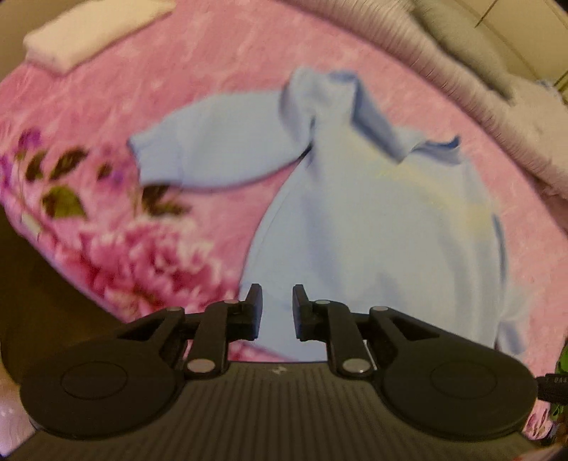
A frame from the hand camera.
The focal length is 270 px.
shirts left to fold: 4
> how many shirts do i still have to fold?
you have 4 shirts left to fold.
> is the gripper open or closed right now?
it's at least partly open, since there's a gap between the two black tips.
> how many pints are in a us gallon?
8 pints
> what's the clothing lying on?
a bed with a pink floral sheet
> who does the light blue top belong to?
i can't tell who owns it from a photo.
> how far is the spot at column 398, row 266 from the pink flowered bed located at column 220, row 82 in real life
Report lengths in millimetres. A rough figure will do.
382
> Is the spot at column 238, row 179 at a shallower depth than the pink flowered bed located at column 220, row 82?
Yes.
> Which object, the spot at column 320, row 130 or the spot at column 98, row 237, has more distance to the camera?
spot at column 320, row 130
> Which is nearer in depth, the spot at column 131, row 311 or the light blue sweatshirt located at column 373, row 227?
spot at column 131, row 311
